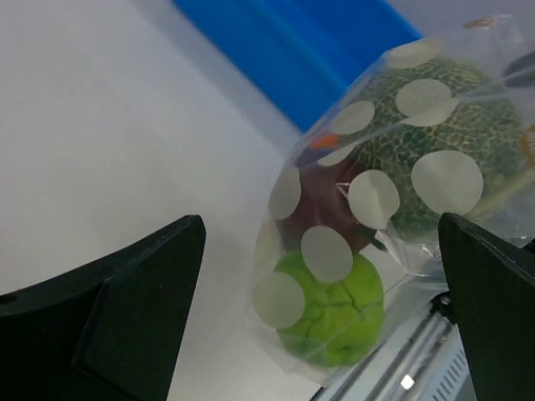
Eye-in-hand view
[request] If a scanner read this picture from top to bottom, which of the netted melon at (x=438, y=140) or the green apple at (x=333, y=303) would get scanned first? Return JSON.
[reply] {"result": "the netted melon"}
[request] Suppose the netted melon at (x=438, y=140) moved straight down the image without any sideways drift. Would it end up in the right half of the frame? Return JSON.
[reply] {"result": "yes"}
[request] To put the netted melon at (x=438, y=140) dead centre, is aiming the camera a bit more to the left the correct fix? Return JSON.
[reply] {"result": "no"}
